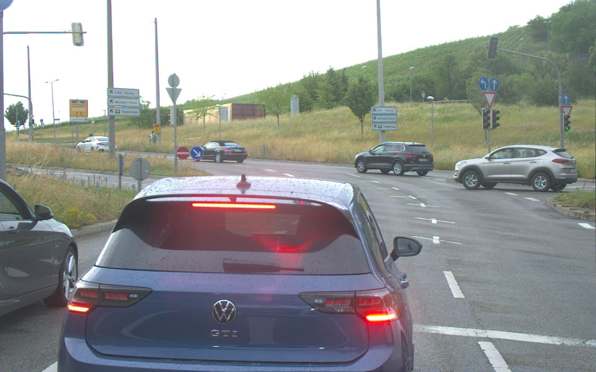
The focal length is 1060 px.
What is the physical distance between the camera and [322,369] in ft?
15.3

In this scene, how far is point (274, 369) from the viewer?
4659 millimetres

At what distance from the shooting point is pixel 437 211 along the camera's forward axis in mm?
28375

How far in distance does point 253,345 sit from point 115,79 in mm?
54744

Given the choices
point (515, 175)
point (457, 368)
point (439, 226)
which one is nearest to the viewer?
point (457, 368)

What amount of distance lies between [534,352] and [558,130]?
72.9 meters

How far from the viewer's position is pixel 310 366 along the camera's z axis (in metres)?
4.66

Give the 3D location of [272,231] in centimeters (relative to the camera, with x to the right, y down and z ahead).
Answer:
(-11, 23, 493)

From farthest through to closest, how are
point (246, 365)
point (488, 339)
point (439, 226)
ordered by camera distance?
1. point (439, 226)
2. point (488, 339)
3. point (246, 365)

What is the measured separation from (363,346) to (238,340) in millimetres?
548

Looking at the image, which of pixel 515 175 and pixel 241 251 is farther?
pixel 515 175

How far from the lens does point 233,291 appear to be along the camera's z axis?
15.4 ft

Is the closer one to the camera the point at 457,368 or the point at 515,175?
the point at 457,368

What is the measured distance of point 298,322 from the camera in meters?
4.67

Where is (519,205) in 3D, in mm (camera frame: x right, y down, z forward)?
(6429, 650, 30618)

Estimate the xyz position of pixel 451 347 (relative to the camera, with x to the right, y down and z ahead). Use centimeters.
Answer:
(135, 143, 922)

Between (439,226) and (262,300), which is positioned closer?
(262,300)

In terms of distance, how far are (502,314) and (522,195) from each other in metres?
23.8

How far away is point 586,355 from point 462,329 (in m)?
1.57

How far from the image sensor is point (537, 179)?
124ft

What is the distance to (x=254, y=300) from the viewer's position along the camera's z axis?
4.68 m

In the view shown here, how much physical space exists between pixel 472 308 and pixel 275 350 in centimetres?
742

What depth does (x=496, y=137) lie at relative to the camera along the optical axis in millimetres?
76793
